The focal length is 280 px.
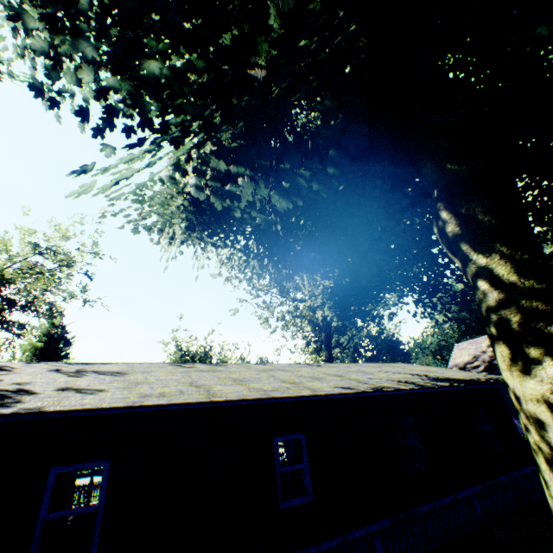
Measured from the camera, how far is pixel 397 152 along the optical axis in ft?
23.0

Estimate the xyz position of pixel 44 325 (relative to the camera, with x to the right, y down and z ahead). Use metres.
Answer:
(-22.60, 4.76, 26.94)

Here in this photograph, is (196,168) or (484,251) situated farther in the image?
(196,168)

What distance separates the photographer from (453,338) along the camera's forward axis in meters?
69.1

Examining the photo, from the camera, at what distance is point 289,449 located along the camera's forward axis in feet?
39.4

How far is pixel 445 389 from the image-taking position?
10.3 meters

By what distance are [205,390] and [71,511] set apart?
320cm

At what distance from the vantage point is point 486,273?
5.22 meters

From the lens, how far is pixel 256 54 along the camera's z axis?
311 centimetres

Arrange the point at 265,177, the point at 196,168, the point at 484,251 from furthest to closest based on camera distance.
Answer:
the point at 265,177
the point at 196,168
the point at 484,251

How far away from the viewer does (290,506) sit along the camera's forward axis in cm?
716

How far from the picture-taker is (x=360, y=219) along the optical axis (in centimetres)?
942

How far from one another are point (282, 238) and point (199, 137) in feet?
22.4

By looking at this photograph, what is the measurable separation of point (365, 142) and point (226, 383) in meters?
7.32

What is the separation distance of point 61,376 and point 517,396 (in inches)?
424

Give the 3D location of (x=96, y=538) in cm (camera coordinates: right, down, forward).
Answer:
(-347, 505, 532)

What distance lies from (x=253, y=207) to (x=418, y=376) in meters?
10.9

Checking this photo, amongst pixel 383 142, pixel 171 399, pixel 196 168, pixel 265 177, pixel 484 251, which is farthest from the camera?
pixel 265 177

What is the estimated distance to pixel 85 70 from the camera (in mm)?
3404

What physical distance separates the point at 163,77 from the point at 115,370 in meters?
8.99

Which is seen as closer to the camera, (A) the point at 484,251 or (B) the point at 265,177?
(A) the point at 484,251

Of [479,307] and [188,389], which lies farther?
[188,389]

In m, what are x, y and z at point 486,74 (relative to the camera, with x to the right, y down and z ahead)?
(10.26, -9.88, 13.54)
